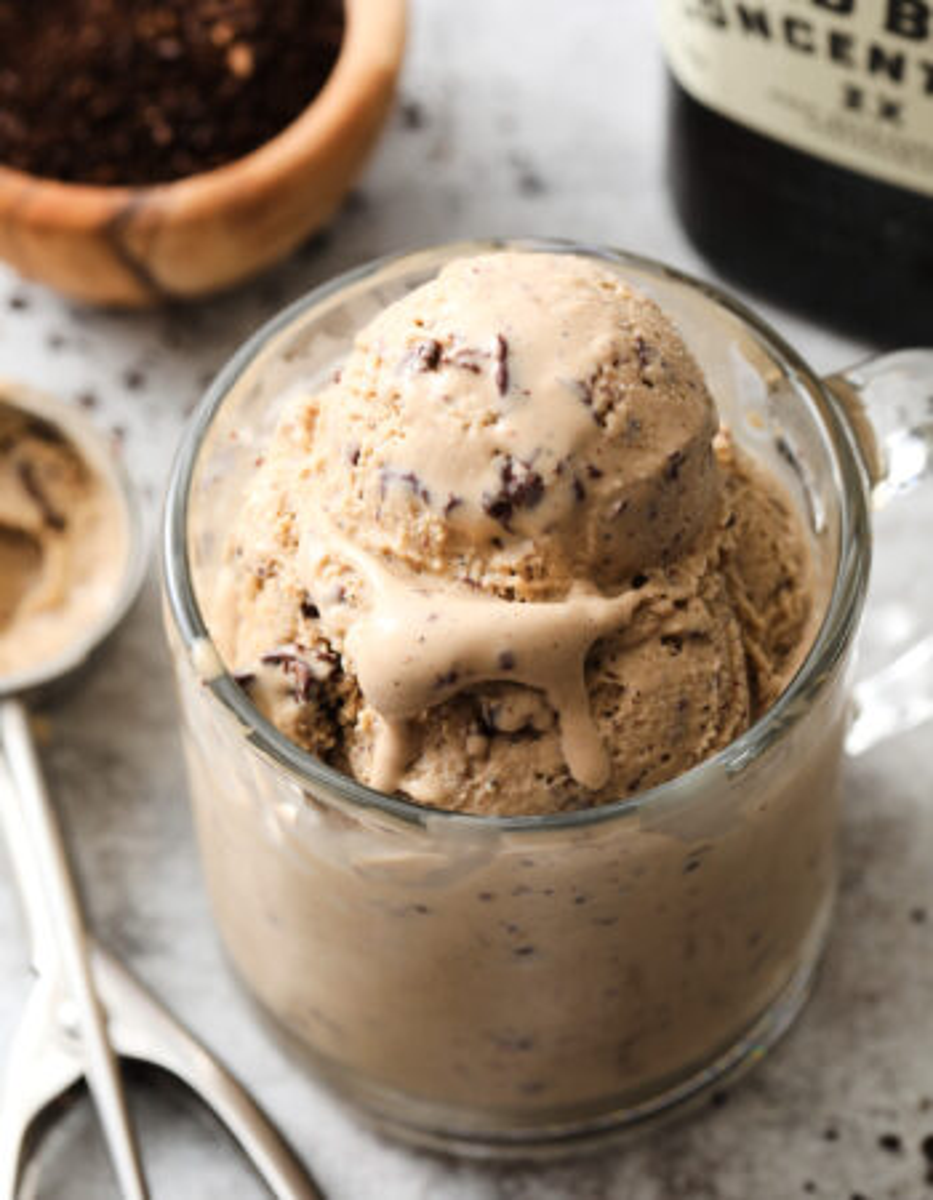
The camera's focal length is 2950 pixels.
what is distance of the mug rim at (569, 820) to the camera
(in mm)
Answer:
338 millimetres.
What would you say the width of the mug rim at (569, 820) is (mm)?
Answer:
85 millimetres.
